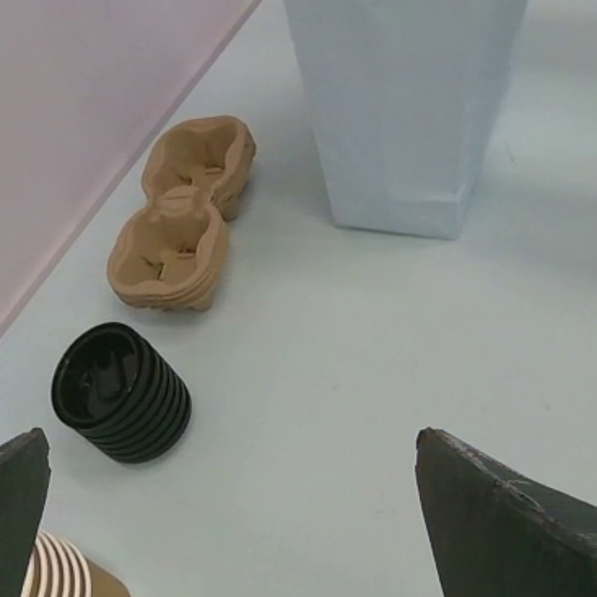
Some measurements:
Question: How far do I need to slide sideways to line up with the white paper bag @ (402, 54) (millimeters)? Digits only. Count right as positive.
Answer: 108

Question: How much further along its pointing direction must the tool tip go to reach the level of the white paper bag @ (402, 54) (millimeters)? Digits only.
Answer: 327

